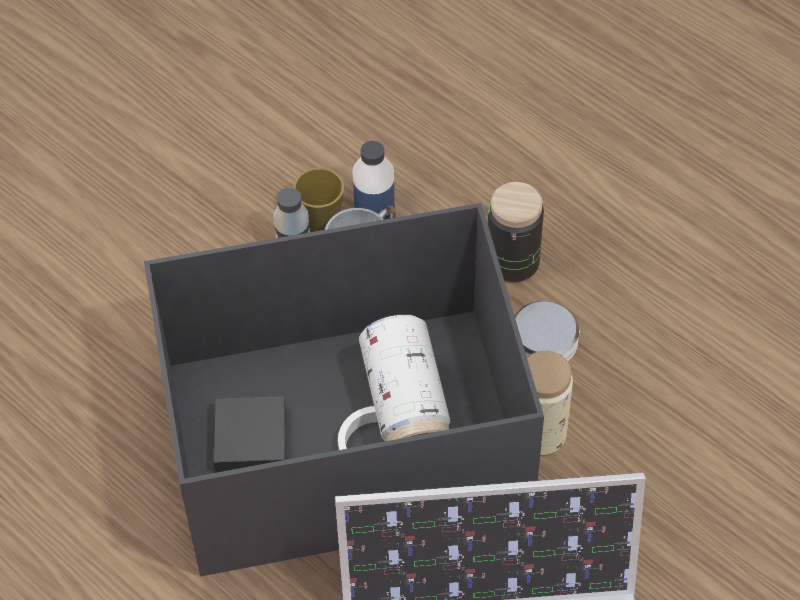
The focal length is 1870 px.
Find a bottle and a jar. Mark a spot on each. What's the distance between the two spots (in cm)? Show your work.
Bottle: pixel (373, 179), depth ≈ 236.7 cm
Jar: pixel (403, 377), depth ≈ 218.7 cm
Offset across the image ≈ 24.6 cm
Depth offset = 236.7 - 218.7 = 18.0 cm
Total distance = sqrt(offset across the image^2 + depth offset^2) = sqrt(24.6^2 + 18.0^2) = 30.5 cm
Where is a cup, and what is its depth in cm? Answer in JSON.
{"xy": [320, 195], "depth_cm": 244.6}
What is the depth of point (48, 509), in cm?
222.6
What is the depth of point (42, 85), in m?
2.606
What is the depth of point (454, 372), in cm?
232.5
